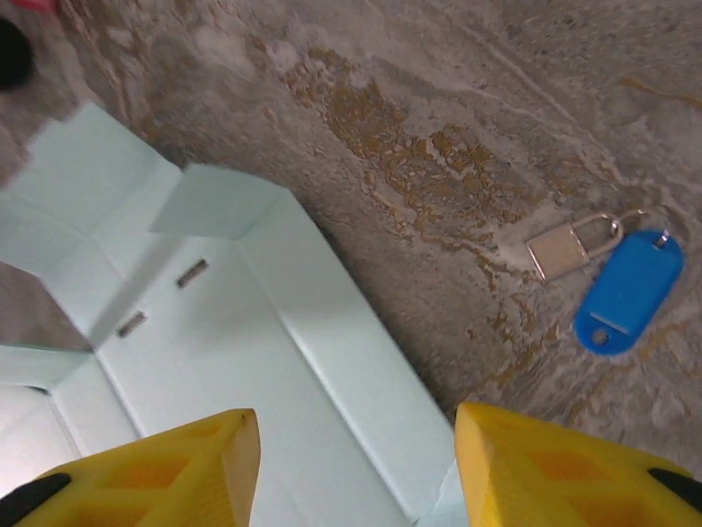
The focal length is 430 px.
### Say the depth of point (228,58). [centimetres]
Around 20.2 centimetres

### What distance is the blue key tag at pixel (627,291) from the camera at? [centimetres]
Around 15.4 centimetres

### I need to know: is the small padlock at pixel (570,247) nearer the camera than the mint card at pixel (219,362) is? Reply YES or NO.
YES

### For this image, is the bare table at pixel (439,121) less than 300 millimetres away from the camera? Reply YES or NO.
YES

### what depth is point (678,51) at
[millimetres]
Around 153 millimetres

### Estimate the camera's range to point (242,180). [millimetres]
Around 173 millimetres

